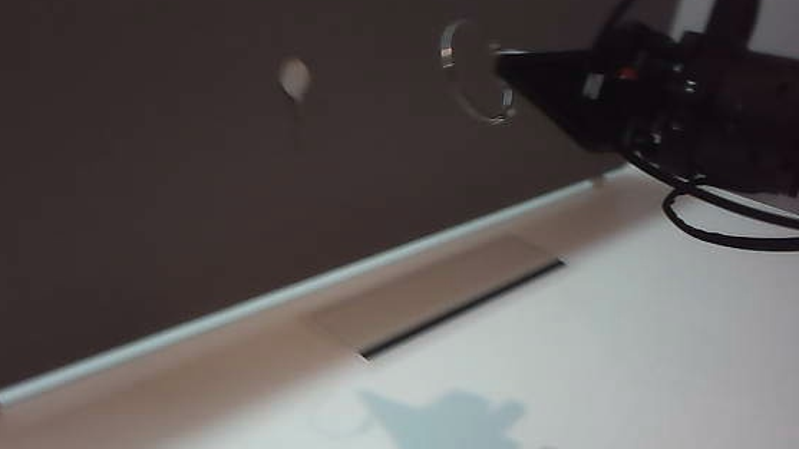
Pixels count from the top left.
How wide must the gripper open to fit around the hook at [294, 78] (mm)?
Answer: The width across the hook at [294, 78] works out to 37 millimetres.
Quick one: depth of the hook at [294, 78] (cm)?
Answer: From the lens, the hook at [294, 78] is about 61.1 centimetres away.
